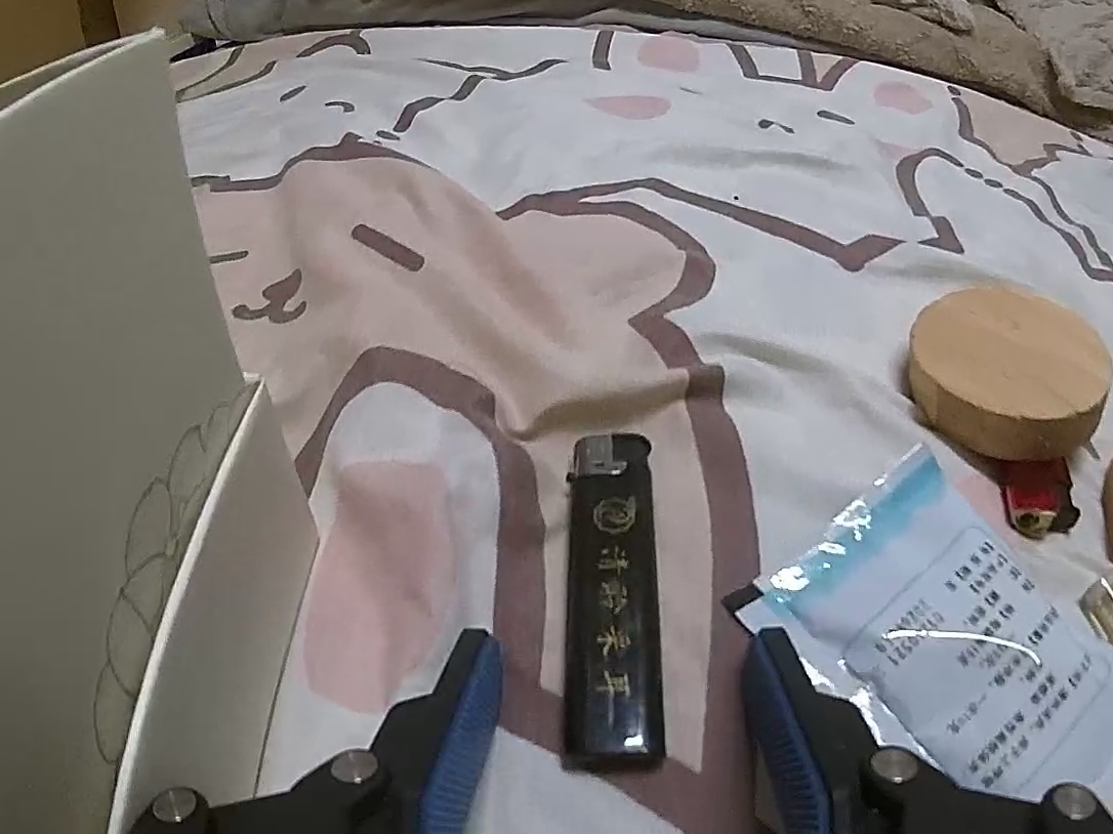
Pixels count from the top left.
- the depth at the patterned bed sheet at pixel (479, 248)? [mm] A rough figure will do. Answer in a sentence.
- From the viewpoint of this photo, the patterned bed sheet is 202 millimeters away.
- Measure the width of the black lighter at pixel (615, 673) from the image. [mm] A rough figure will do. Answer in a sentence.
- The width of the black lighter at pixel (615, 673) is 18 millimeters.
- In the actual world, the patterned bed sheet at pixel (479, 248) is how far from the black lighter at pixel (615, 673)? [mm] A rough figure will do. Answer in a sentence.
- The distance of the patterned bed sheet at pixel (479, 248) from the black lighter at pixel (615, 673) is about 153 millimeters.
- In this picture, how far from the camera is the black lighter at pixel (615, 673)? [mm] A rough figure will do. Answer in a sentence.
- The distance from the camera to the black lighter at pixel (615, 673) is 115 millimeters.
